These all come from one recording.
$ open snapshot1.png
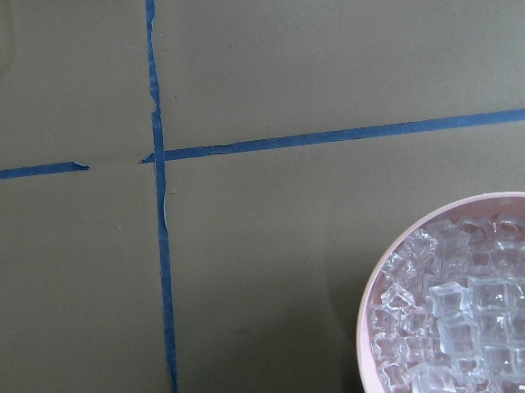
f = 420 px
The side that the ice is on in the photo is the right.
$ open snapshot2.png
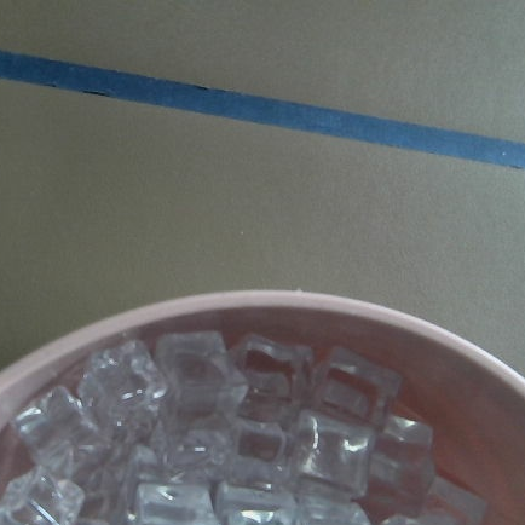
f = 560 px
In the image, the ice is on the right.
